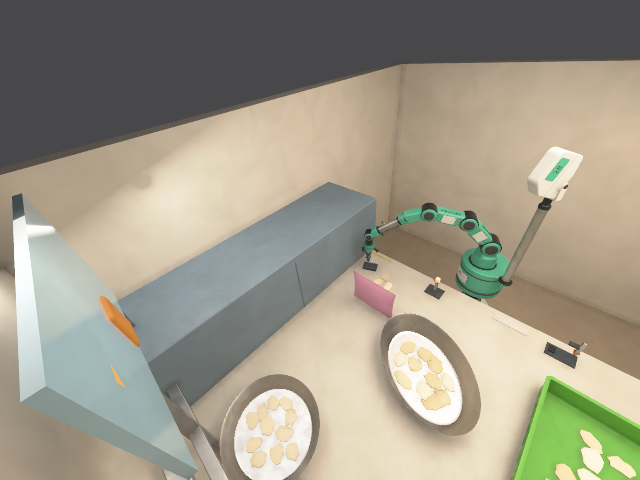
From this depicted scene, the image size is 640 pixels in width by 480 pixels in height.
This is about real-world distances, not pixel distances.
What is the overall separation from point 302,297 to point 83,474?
1418 mm

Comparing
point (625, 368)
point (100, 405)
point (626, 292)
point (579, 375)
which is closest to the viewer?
point (100, 405)

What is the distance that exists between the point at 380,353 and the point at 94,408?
1640 millimetres

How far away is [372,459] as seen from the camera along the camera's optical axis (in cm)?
136.3

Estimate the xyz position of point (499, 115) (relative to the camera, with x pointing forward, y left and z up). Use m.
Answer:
(2.494, -1.740, 1.207)

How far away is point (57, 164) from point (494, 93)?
3.323 metres

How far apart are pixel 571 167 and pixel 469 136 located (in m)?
1.670

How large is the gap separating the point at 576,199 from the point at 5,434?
3787 millimetres

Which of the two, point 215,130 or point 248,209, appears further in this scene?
point 248,209

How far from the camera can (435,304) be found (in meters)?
2.066

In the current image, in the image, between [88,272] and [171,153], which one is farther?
[171,153]

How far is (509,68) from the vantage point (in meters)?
2.277

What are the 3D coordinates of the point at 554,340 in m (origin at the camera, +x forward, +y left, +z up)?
(1.757, -1.601, -0.686)

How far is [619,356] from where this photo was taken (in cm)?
236.0

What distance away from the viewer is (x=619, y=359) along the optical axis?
92.14 inches

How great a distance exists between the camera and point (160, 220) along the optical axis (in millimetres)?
1696

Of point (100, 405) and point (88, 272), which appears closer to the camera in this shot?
point (100, 405)

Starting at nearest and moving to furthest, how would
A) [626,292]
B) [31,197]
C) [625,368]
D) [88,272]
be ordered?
[88,272] → [31,197] → [625,368] → [626,292]

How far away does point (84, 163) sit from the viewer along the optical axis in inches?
52.15

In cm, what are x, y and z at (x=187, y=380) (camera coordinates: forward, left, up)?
(154.0, 79.3, -84.1)

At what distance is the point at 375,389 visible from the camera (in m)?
1.624

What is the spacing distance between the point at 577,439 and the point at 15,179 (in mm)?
3043

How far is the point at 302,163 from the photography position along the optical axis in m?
2.392
